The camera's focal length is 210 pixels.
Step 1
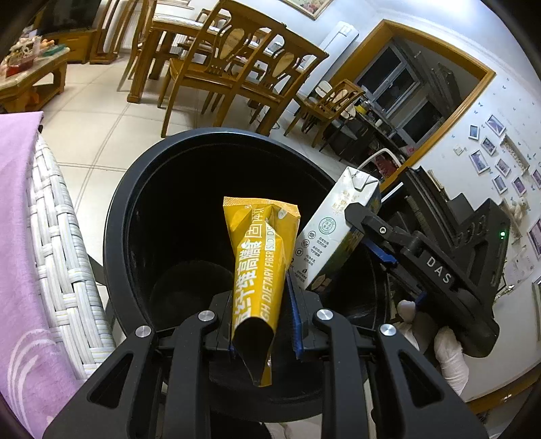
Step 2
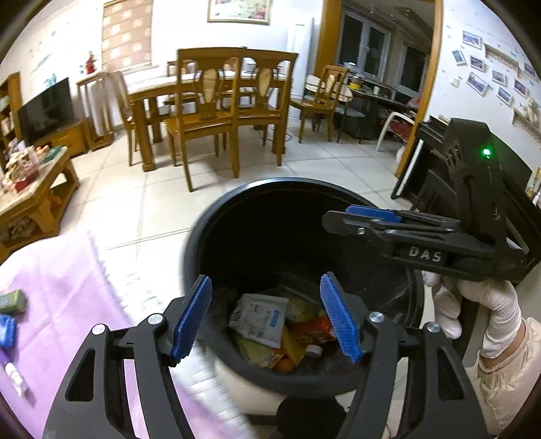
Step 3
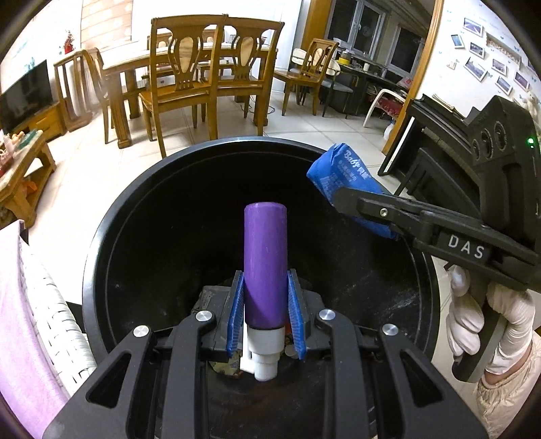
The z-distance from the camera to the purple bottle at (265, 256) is 0.112 meters.
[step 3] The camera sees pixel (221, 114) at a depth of 1.882 meters.
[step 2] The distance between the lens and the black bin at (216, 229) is 0.243 meters.
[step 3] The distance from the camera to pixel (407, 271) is 0.152 meters.
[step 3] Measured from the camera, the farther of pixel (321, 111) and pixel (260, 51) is pixel (321, 111).
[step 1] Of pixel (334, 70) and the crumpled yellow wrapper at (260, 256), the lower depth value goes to the crumpled yellow wrapper at (260, 256).
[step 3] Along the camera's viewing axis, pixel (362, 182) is 0.137 meters out.
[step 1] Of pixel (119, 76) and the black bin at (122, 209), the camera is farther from pixel (119, 76).
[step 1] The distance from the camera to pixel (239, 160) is 0.216 meters.
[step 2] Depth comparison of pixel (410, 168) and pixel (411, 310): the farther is pixel (410, 168).
